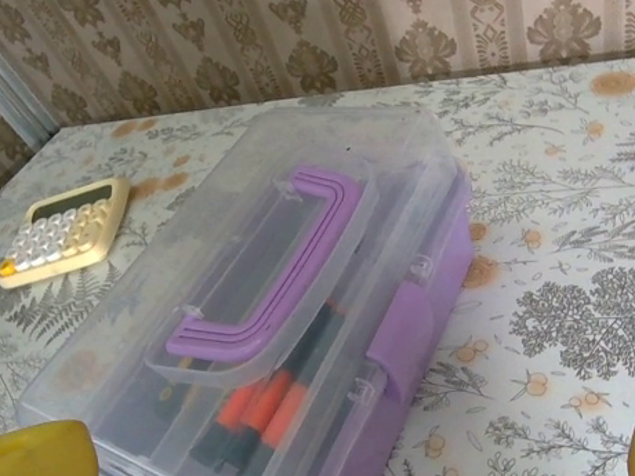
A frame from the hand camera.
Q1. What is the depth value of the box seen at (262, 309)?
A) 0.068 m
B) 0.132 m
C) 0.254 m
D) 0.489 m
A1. C

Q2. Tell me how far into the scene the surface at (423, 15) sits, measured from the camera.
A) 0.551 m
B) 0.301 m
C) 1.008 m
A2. A

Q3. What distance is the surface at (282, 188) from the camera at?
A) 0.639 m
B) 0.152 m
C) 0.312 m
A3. C

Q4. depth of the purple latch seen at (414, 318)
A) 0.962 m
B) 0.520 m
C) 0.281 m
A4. C

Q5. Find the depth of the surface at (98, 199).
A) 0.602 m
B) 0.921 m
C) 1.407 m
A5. A

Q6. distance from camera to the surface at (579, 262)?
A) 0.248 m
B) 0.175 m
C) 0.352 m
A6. C

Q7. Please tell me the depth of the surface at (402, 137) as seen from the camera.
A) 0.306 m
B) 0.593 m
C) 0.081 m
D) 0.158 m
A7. A

